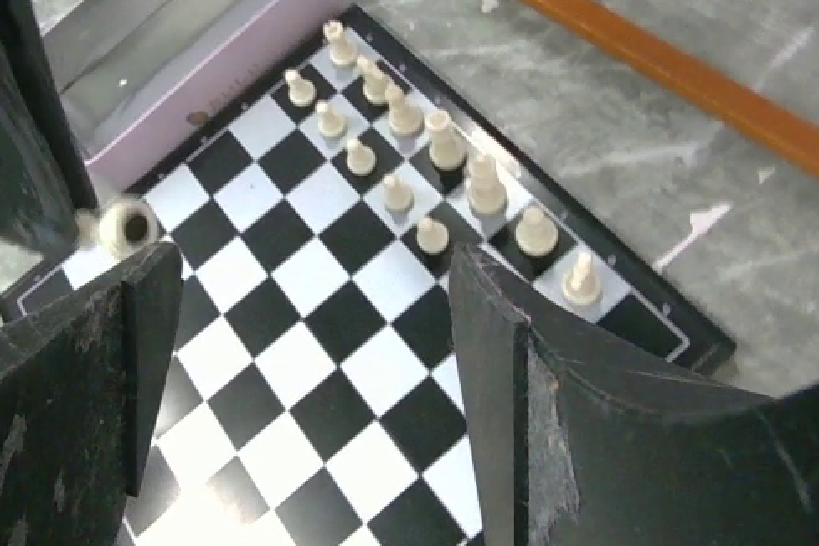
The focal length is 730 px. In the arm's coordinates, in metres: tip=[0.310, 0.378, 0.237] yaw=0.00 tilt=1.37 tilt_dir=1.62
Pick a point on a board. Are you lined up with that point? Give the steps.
Board: pixel (310, 478)
Spot straight below the gripper: (463, 432)
Error right in the image ≈ -0.070 m
Error up in the image ≈ -0.019 m
Image right, in the arm's axes = (cos(yaw), sin(yaw)) = (cos(0.00), sin(0.00)) = (1.000, 0.000)
Image up, in the arm's axes = (-sin(yaw), cos(yaw)) = (0.000, 1.000)
Move = error right × image right + error up × image up = -0.070 × (1.000, 0.000) + (-0.019) × (0.000, 1.000) = (-0.070, -0.019) m
New position = tip + move = (0.310, 0.378) + (-0.070, -0.019) = (0.240, 0.359) m
Distance to move = √((-0.070)² + (-0.019)²) = 0.073 m
Lined up (within 0.02 m)? 0.073 ≥ 0.02, so no
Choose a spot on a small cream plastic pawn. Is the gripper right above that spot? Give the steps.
Small cream plastic pawn: pixel (300, 87)
Spot straight below the gripper: (463, 432)
Error right in the image ≈ -0.075 m
Error up in the image ≈ 0.191 m
Image right, in the arm's axes = (cos(yaw), sin(yaw)) = (cos(0.00), sin(0.00)) = (1.000, 0.000)
Image up, in the arm's axes = (-sin(yaw), cos(yaw)) = (0.000, 1.000)
Move = error right × image right + error up × image up = -0.075 × (1.000, 0.000) + 0.191 × (0.000, 1.000) = (-0.075, 0.191) m
New position = tip + move = (0.310, 0.378) + (-0.075, 0.191) = (0.235, 0.569) m
Distance to move = √((-0.075)² + 0.191²) = 0.205 m
Lined up (within 0.02 m)? 0.205 ≥ 0.02, so no
